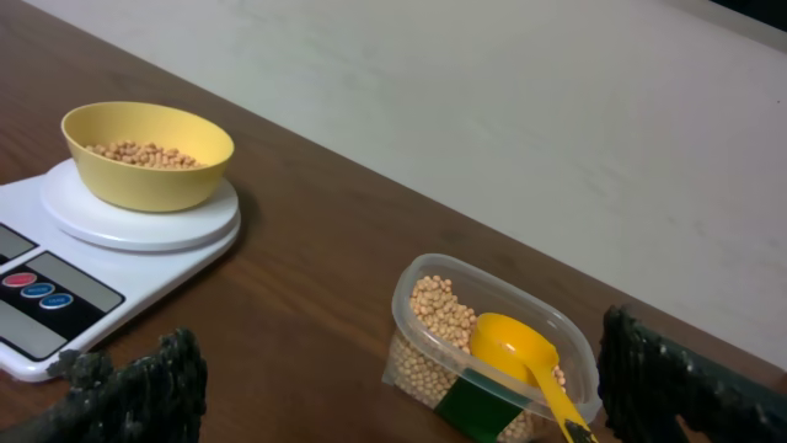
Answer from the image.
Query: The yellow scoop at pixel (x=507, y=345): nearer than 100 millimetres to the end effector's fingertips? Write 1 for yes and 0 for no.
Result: 0
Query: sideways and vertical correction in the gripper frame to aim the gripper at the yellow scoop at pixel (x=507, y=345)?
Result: right: 83 millimetres, down: 128 millimetres
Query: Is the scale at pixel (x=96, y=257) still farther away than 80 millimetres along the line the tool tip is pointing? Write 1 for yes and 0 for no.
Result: 1
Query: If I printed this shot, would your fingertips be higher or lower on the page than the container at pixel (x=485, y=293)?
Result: lower
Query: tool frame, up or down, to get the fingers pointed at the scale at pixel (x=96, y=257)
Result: down
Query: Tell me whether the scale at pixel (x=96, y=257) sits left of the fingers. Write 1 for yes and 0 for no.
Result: 1
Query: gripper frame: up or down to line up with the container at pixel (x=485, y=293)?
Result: down
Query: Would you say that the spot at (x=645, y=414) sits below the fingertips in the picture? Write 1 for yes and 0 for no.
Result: 1
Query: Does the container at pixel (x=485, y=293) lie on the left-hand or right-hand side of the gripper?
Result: right
